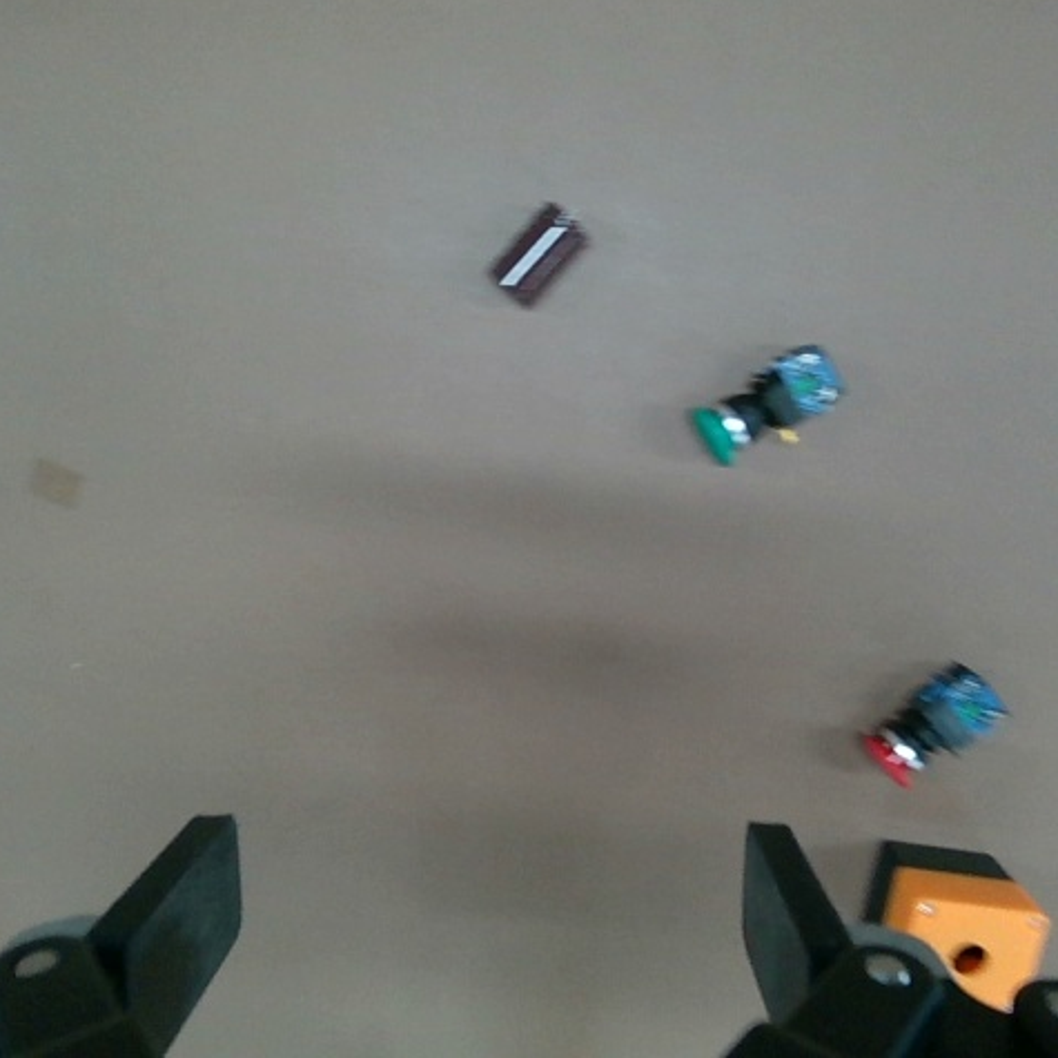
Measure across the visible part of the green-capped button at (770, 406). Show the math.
True size: about 8.2 cm
Edge pixels: (707, 448), (834, 366)
Size in pixels = sqrt((834 - 707)^2 + (448 - 366)^2) = 151 px
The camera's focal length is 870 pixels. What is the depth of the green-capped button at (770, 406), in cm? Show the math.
Distance = focal length * true size / size in pixels = 870 * 8.2 / 151 = 47.2 cm
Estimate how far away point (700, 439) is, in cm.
50.5
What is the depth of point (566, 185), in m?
0.48
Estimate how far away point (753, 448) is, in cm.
50.5
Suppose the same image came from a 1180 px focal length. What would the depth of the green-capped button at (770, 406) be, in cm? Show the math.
Distance = focal length * true size / size in pixels = 1180 * 8.2 / 151 = 64.1 cm
